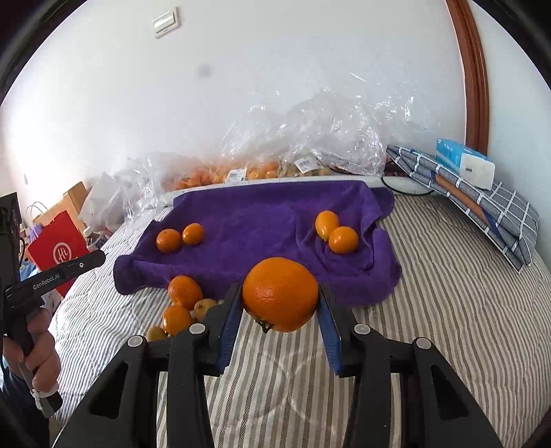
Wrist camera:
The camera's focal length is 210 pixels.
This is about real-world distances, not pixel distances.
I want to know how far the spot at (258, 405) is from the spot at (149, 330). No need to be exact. Roughly 13 cm.
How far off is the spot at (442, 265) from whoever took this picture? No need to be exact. Roughly 20 cm.
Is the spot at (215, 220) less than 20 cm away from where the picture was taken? No.
